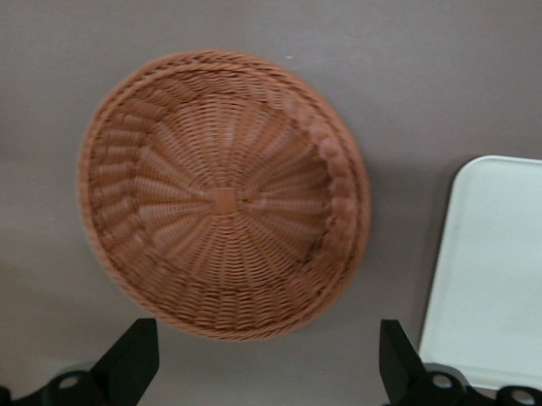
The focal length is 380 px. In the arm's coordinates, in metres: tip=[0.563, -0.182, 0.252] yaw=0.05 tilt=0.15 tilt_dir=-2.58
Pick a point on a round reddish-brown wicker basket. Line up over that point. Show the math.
Round reddish-brown wicker basket: at (224, 193)
Spot straight below the gripper: (315, 199)
Offset right in the picture ~ -0.098 m
Offset up in the picture ~ 0.005 m
Picture right, in the arm's axes = (cos(yaw), sin(yaw)) = (cos(0.05), sin(0.05)) = (0.999, 0.050)
Picture up, in the arm's axes = (-sin(yaw), cos(yaw)) = (-0.050, 0.999)
Move = offset right * picture right + offset up * picture up = -0.098 * (0.999, 0.050) + 0.005 * (-0.050, 0.999) = (-0.098, 0.000) m
Target = tip + move = (0.563, -0.182) + (-0.098, 0.000) = (0.465, -0.182) m
Length of the move = sqrt((-0.098)**2 + 0.000**2) = 0.098 m
Lined up already (within 0.02 m)? 0.098 >= 0.02, so no
